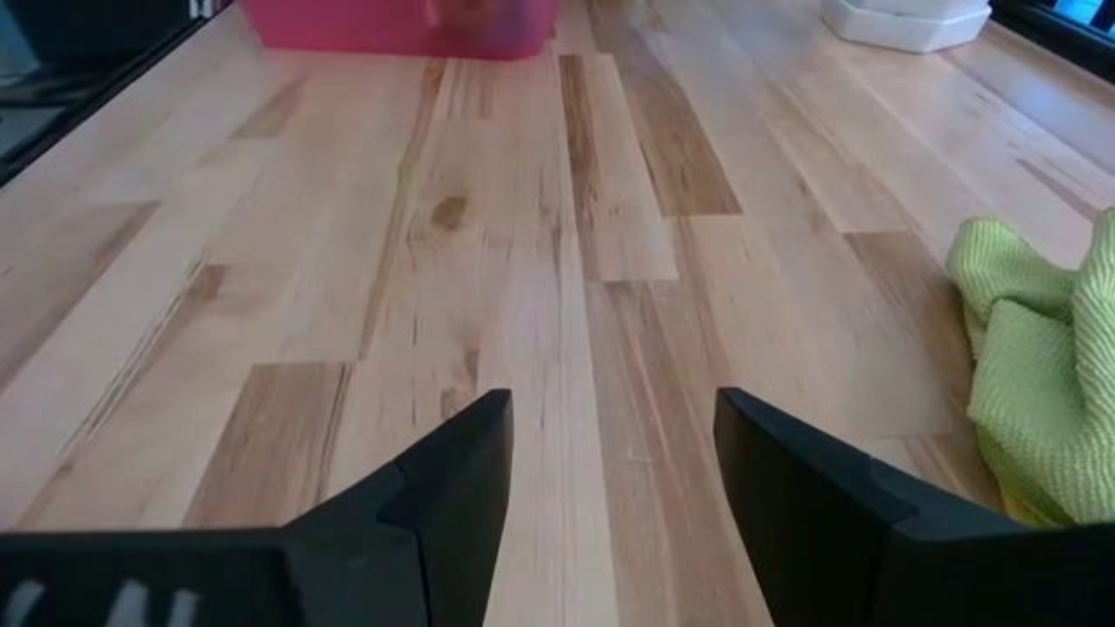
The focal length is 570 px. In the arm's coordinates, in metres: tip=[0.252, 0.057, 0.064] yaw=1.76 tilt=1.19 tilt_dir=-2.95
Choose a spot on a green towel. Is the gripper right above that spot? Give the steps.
Green towel: at (1039, 307)
Spot straight below the gripper: (604, 579)
Offset right in the image ≈ 0.166 m
Offset up in the image ≈ 0.088 m
Image right, in the arm's axes = (cos(yaw), sin(yaw)) = (cos(1.76), sin(1.76)) = (-0.188, 0.982)
Image up, in the arm's axes = (-sin(yaw), cos(yaw)) = (-0.982, -0.188)
Move = offset right × image right + offset up × image up = 0.166 × (-0.188, 0.982) + 0.088 × (-0.982, -0.188) = (-0.118, 0.146) m
Target = tip + move = (0.252, 0.057) + (-0.118, 0.146) = (0.134, 0.203) m
Distance to move = √((-0.118)² + 0.146²) = 0.188 m
Lined up (within 0.02 m)? 0.188 ≥ 0.02, so no
